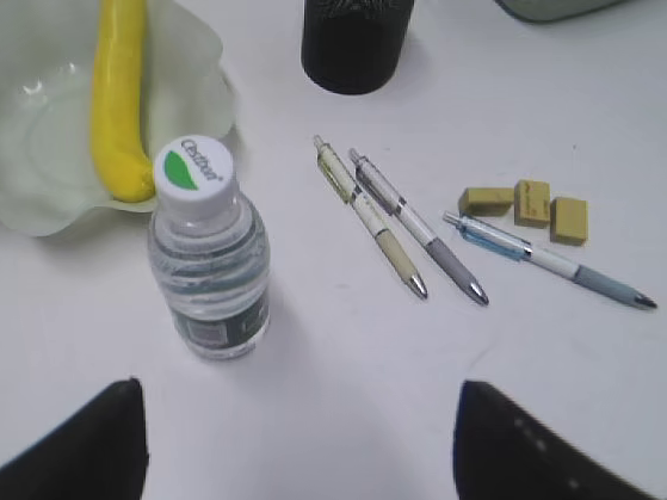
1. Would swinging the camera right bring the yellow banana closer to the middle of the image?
no
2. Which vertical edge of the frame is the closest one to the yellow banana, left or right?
left
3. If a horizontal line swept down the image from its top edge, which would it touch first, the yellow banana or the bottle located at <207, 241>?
the yellow banana
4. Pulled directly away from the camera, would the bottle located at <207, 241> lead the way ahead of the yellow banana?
no
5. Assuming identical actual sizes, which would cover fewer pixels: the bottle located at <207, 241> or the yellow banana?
the yellow banana
